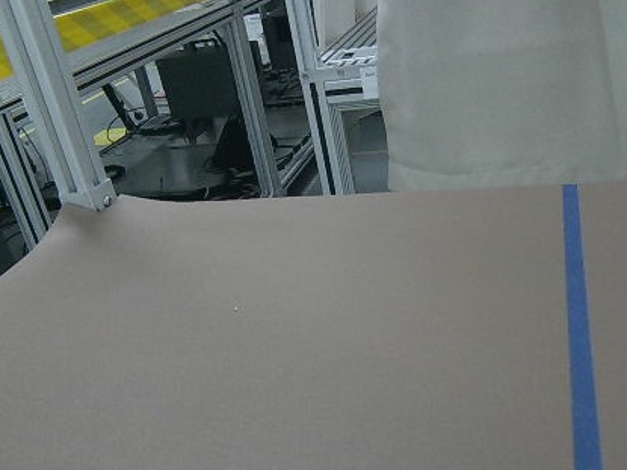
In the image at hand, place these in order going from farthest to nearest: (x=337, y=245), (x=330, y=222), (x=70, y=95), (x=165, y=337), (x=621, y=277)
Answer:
(x=70, y=95), (x=330, y=222), (x=337, y=245), (x=165, y=337), (x=621, y=277)

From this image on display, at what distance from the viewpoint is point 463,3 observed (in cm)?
102.2

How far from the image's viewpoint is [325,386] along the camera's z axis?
0.348 meters

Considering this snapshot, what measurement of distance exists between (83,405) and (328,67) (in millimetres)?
865

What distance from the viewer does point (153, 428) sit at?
346 millimetres

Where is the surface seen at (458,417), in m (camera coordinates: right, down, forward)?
(0.064, 0.081, 0.308)

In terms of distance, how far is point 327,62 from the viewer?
1183 mm

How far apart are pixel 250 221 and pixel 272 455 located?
266mm

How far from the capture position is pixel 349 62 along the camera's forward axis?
1.153 meters

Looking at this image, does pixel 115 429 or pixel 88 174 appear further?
pixel 88 174

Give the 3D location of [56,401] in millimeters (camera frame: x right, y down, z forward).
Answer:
(-138, 89, 382)

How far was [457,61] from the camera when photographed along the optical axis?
1.057 meters

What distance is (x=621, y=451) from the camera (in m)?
0.272

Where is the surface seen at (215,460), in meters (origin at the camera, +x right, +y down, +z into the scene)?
(-0.044, 0.101, 0.315)

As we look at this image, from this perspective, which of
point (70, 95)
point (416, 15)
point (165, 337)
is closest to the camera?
point (165, 337)

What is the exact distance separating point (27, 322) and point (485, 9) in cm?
80.4

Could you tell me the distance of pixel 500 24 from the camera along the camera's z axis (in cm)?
102.2

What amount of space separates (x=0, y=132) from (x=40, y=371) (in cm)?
109.5

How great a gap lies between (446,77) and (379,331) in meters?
0.767

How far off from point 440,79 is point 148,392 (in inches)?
32.31

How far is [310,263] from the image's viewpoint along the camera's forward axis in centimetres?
47.1

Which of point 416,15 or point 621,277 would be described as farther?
point 416,15

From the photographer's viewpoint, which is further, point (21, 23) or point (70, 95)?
point (70, 95)
